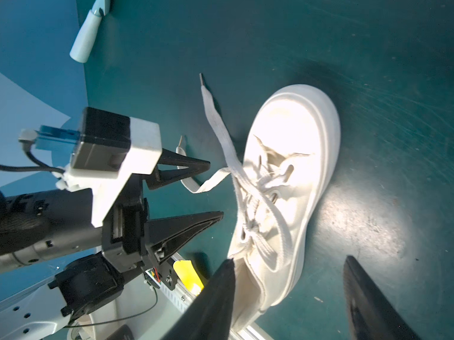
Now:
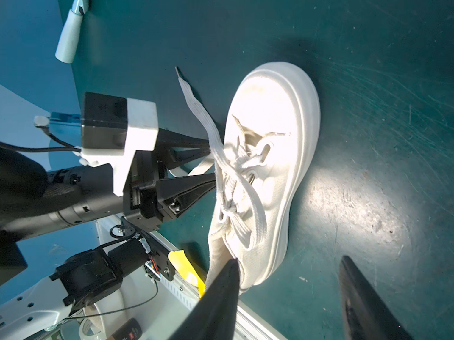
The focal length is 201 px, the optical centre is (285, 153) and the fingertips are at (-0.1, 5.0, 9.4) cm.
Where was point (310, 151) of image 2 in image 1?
[330, 170]
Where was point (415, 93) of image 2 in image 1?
[452, 127]
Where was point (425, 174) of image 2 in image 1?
out of view
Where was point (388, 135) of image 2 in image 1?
[421, 165]
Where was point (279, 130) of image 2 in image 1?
[304, 150]
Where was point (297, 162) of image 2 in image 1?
[319, 182]
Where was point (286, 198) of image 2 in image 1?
[307, 217]
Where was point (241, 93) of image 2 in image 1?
[265, 114]
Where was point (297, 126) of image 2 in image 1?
[320, 148]
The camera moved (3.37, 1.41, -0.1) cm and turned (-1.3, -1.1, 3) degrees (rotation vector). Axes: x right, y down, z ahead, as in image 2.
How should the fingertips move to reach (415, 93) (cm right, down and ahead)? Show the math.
Match in image 1: (452, 127)
Lens distortion: small
Without the rotation = (452, 127) rotated by (1.3, 1.1, -3) degrees = (458, 113)
Shift in x = 458 − 415 = 43 px
Pixels from centre = 458 − 285 = 173 px
Depth = (focal length × move right − pixels from centre × move ahead) / shift = (201 × 3.37 − 173 × (-0.1)) / 43 = (677.37 − (-17.3)) / 43 = 694.67 / 43 = 16.2 cm
Right of the camera ≈ 10.5 cm
Down from the camera ≈ -4.5 cm
From the fingertips = (right, down, depth) − fingertips = (10.5, -4.5, 16.2) − (-0.1, 5.0, 9.4) = (10.6, -9.5, 6.8) cm
Between the fingers? no
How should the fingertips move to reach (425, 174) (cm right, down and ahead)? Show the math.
Match in image 1: out of view, so can't triangulate
Estimated depth ≈ 17.0 cm
Right of the camera = (x − centre x) × depth / focal length = (425 − 285) × 17.0 / 201 = 11.8 cm
Down from the camera = (y − centre y) × depth / focal length = (174 − 153) × 17.0 / 201 = 1.8 cm
From the fingertips = (right, down, depth) − fingertips = (11.8, 1.8, 17.0) − (-0.1, 5.0, 9.4) = (11.9, -3.2, 7.6) cm
Between the fingers? no
